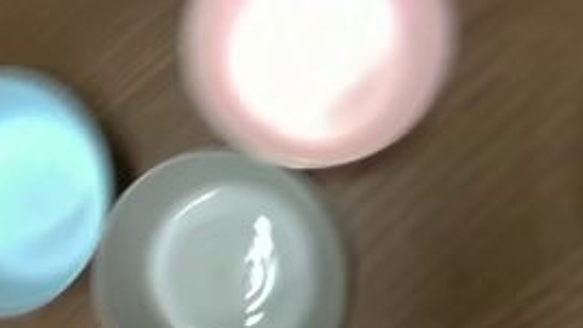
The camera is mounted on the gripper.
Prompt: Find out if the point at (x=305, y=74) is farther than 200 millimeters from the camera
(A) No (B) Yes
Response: B

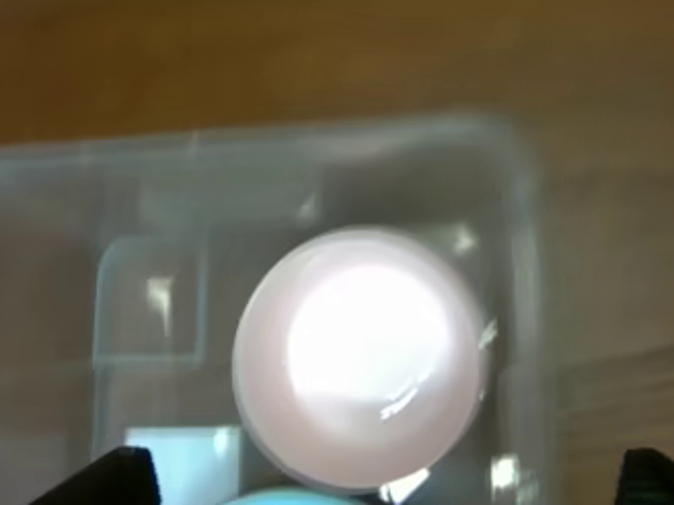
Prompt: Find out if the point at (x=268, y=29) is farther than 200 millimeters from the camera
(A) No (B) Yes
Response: B

